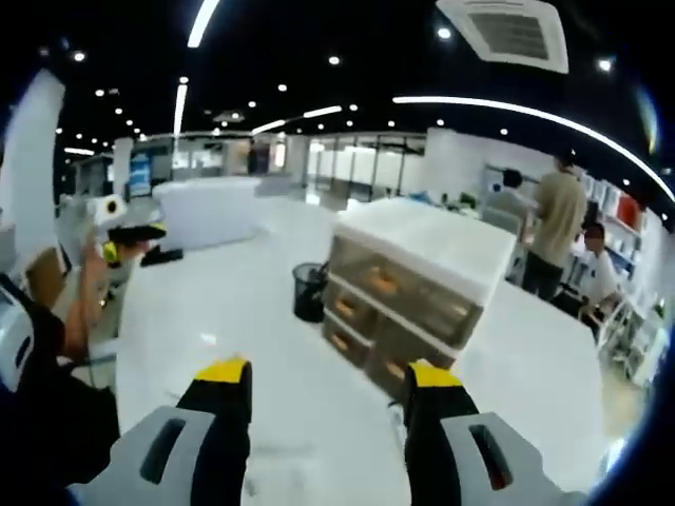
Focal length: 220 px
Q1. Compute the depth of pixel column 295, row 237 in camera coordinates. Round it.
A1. Roughly 91 cm.

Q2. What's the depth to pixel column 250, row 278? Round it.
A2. Roughly 57 cm.

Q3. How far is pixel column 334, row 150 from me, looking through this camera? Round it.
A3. Roughly 534 cm.

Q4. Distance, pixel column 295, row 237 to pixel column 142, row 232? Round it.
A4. Roughly 65 cm.

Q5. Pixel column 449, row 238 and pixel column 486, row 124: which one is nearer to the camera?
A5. Pixel column 449, row 238.

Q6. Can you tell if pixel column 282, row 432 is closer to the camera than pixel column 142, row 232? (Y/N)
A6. Y.

